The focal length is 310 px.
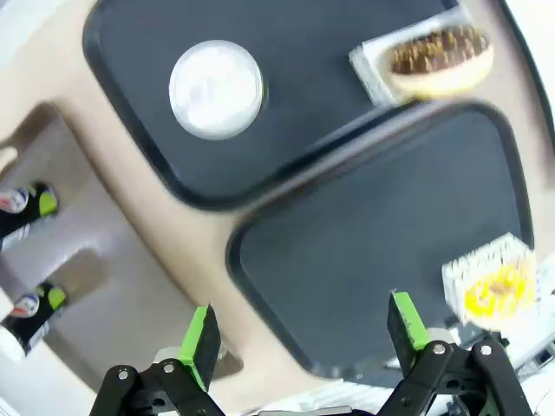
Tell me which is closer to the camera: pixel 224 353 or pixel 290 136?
pixel 290 136

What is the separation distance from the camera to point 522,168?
0.916ft

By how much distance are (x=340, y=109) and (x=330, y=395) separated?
0.592 metres

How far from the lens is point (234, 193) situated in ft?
0.961

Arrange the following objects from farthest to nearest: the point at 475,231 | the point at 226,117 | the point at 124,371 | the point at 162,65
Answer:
the point at 475,231, the point at 162,65, the point at 226,117, the point at 124,371

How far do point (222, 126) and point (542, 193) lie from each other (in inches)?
15.25

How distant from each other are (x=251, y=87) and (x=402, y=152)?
0.183 m

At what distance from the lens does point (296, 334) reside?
1.175 ft

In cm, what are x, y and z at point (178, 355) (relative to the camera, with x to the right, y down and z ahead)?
(-3.7, 4.6, 9.8)

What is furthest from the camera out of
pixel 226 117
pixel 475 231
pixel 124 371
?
pixel 475 231

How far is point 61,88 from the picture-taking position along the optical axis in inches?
9.73

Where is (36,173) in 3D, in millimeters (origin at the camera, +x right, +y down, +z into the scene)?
(-283, -58, 278)

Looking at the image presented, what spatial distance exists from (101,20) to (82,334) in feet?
1.312

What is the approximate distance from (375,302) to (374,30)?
287 millimetres

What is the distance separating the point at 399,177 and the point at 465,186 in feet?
0.264

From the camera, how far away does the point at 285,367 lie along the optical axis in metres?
0.385

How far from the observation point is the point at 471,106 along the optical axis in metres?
0.261

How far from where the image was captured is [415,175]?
0.948 ft

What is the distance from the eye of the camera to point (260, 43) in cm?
24.2

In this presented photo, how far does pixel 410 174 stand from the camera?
0.288 m

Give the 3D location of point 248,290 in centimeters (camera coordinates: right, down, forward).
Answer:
(-3.7, 7.1, 32.5)

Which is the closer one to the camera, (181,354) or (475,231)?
(181,354)

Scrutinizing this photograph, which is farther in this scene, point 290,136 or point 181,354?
point 290,136
